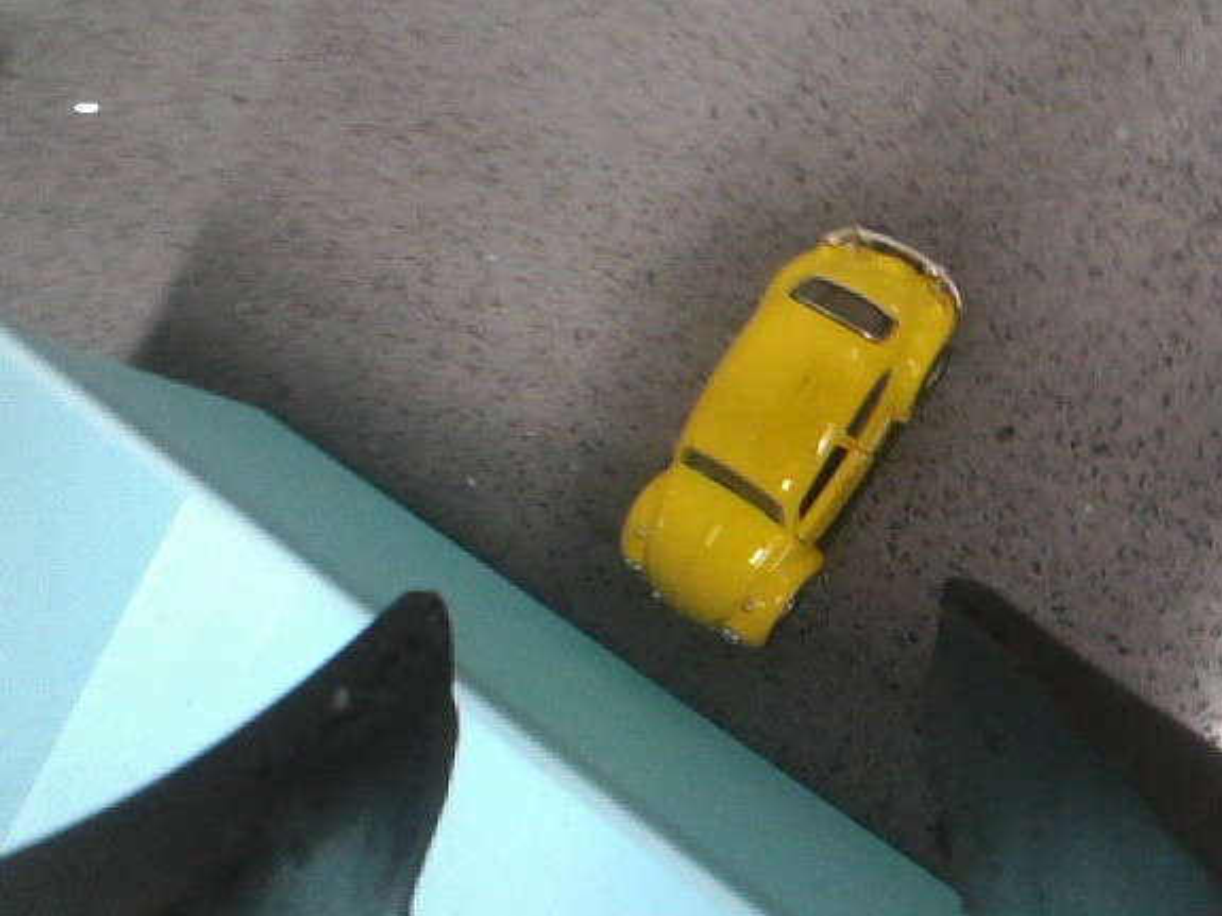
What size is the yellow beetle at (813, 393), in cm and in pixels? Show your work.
True span: about 10.4 cm
Edge pixels: (679, 611), (905, 246)
Apparent span = sqrt((905 - 679)^2 + (611 - 246)^2) = 429 px
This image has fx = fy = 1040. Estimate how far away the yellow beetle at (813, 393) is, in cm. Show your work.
Distance from the camera = focal length * true span / apparent span = 1040 * 10.4 / 429 = 25.2 cm
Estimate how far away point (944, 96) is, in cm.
27.6
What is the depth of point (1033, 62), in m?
0.271
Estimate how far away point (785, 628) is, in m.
0.264
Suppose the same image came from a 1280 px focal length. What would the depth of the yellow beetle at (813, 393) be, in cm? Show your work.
Distance from the camera = focal length * true span / apparent span = 1280 * 10.4 / 429 = 31.0 cm
